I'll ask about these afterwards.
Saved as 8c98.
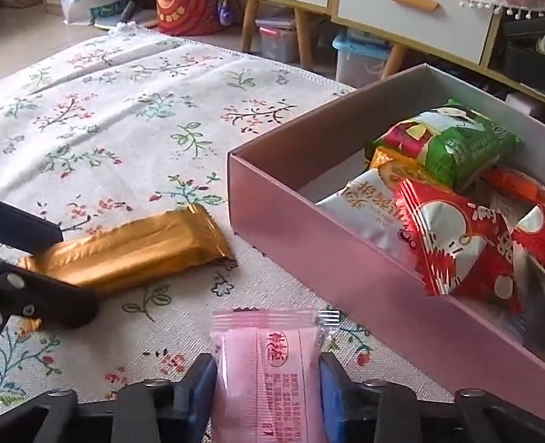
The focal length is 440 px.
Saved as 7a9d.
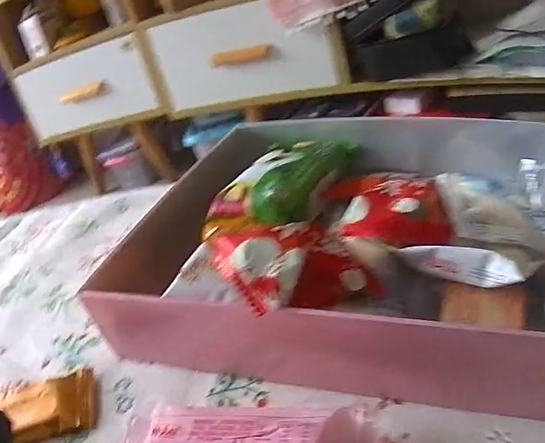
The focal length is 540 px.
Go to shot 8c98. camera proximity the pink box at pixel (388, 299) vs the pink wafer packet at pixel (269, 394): pink wafer packet
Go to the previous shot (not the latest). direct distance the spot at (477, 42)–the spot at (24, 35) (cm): 168.4
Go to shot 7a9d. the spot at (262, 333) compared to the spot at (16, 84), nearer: spot at (262, 333)
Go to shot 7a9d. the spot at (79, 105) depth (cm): 119.5
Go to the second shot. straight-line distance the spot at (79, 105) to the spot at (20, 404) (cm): 107.4
